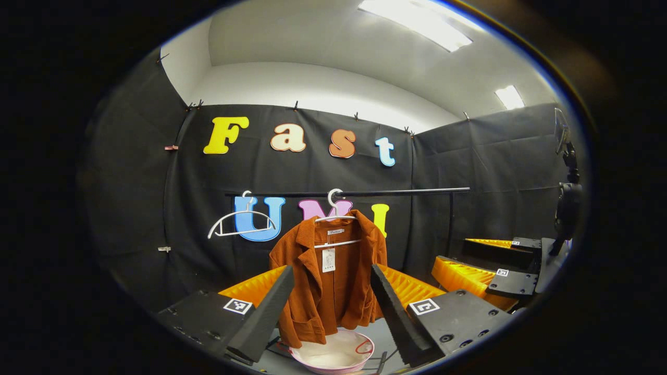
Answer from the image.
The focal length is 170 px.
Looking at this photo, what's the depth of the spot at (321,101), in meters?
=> Roughly 1.520 metres.
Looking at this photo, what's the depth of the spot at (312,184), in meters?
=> Roughly 1.056 metres.
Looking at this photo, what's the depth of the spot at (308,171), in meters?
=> Roughly 1.061 metres.
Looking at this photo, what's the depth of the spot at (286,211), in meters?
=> Roughly 0.966 metres.
